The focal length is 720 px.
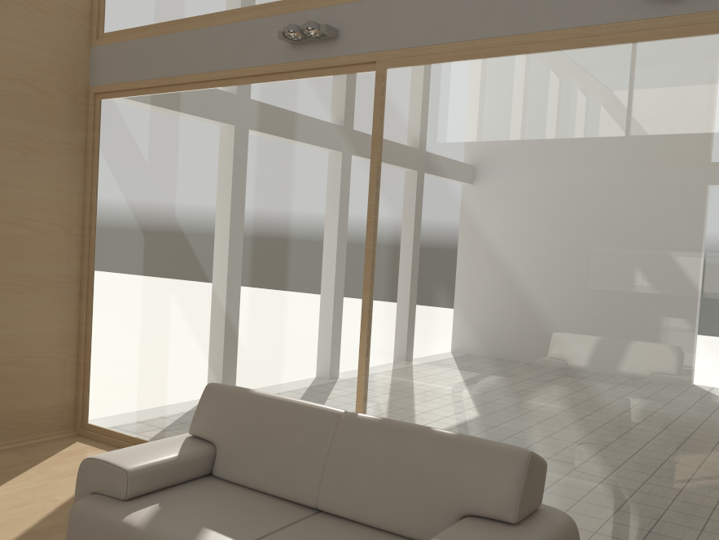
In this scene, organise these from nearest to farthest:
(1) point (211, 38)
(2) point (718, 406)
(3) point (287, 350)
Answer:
1. (2) point (718, 406)
2. (3) point (287, 350)
3. (1) point (211, 38)

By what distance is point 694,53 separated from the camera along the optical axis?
10.4ft

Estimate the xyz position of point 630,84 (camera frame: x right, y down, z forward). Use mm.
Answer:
(1245, -852, 3332)

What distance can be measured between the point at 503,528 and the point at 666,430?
3.39 ft

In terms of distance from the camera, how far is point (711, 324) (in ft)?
10.3

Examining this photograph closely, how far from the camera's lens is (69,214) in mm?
5498

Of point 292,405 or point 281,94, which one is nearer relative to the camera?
point 292,405

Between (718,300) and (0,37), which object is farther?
(0,37)

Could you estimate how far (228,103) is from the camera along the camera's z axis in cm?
479

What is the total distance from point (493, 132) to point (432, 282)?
0.84 meters

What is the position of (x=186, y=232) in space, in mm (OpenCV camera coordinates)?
(-1194, -258, 5001)

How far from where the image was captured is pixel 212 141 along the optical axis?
16.0 ft

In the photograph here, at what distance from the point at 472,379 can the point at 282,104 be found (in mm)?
2077

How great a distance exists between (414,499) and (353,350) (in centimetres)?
141

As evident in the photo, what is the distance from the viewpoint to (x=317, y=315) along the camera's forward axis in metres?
4.36

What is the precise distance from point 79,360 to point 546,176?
3.91 metres

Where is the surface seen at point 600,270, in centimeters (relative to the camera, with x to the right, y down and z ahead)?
(113, 0, 340)

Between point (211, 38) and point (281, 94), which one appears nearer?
point (281, 94)

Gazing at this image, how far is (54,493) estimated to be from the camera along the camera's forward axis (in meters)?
4.33

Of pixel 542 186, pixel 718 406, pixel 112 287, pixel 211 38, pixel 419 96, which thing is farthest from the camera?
pixel 112 287

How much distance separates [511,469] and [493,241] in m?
1.32

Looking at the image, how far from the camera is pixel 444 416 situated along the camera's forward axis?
3.85 meters

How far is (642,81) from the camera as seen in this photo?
3.30 m
